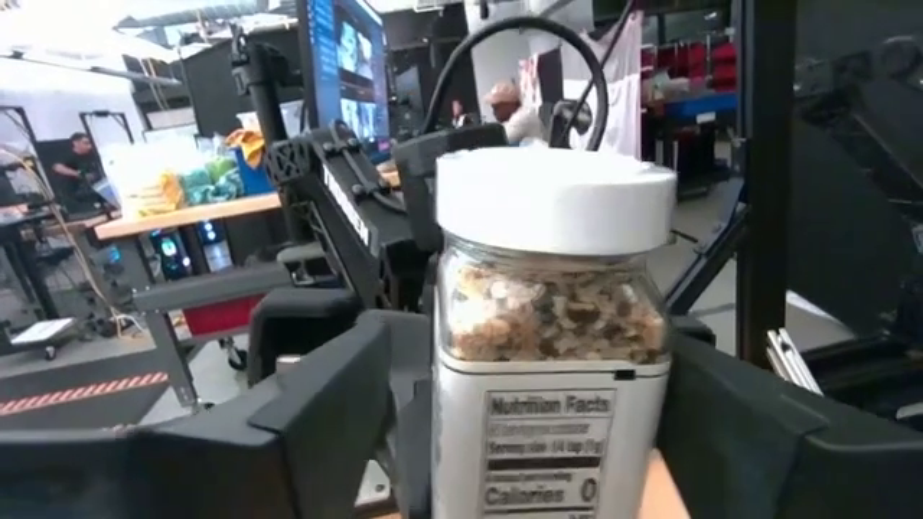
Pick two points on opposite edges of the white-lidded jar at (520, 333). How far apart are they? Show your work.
Real size ≈ 4.1 cm
Edge pixels: (434, 332), (665, 335)
Size in the image = √((665 - 434)² + (335 - 332)²) = 231 px
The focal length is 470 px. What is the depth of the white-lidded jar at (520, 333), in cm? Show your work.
Distance from the camera = focal length · real size / size in the image = 470 · 4.1 / 231 = 8.3 cm
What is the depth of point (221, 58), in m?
2.198
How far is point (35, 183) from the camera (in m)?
3.434
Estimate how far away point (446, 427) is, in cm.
8.7
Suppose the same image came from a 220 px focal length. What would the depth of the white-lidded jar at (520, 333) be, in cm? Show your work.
Distance from the camera = focal length · real size / size in the image = 220 · 4.1 / 231 = 3.9 cm
